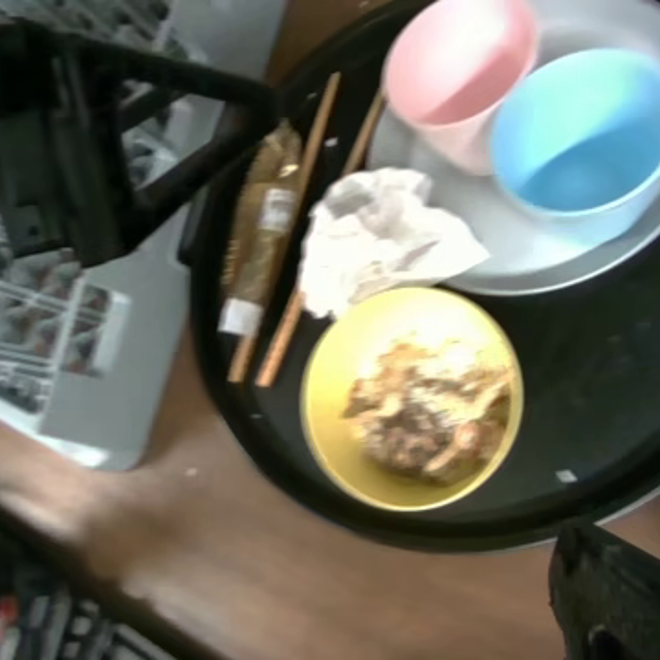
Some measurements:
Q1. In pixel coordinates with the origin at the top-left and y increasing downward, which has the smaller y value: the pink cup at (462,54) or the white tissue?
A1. the pink cup

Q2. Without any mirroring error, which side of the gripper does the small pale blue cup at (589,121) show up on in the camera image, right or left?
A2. right

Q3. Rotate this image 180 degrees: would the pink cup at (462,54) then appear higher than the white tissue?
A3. no

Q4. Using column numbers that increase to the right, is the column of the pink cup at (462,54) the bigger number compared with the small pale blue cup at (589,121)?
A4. no

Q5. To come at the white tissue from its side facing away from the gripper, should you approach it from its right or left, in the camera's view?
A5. right

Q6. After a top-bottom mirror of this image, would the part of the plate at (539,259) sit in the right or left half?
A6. right

